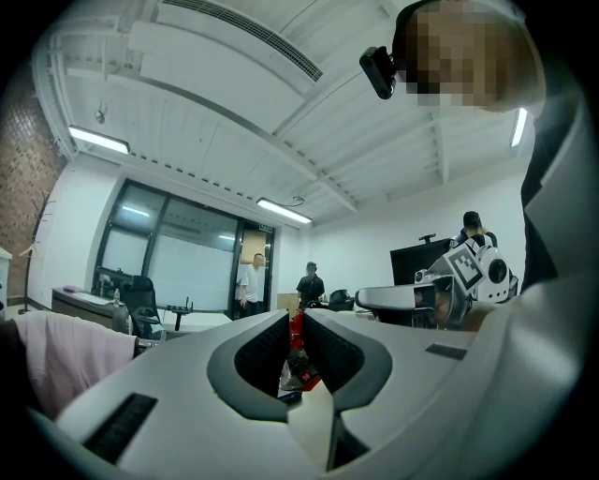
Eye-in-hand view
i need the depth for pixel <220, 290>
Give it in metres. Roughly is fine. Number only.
2.6
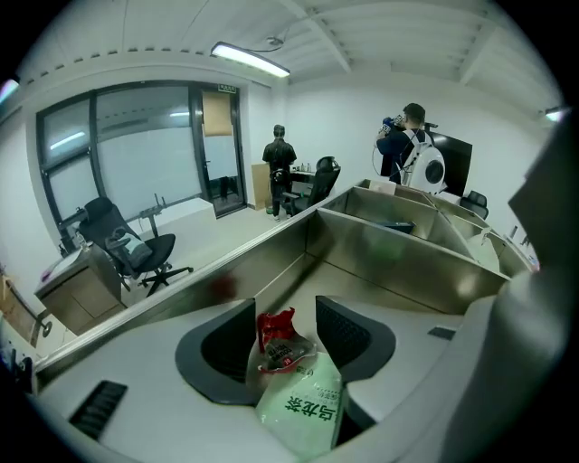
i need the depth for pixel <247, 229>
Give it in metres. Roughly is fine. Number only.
2.4
